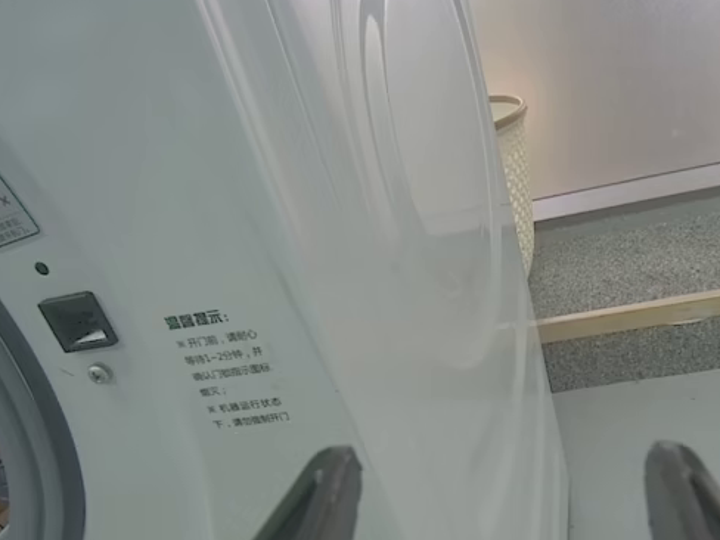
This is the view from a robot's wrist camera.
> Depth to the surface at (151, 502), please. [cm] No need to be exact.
34 cm
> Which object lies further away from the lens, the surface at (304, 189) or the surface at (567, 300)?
the surface at (567, 300)
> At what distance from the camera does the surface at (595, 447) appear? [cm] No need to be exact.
87 cm
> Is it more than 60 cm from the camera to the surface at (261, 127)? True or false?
false
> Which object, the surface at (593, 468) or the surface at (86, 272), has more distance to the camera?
the surface at (593, 468)
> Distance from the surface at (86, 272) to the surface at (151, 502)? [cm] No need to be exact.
11 cm
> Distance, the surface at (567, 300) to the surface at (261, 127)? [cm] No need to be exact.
81 cm
